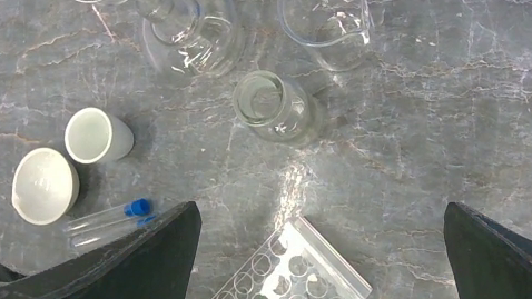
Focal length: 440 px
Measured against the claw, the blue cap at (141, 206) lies left.
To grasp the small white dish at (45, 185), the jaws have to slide left.
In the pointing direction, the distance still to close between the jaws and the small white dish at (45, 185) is 14.3cm.
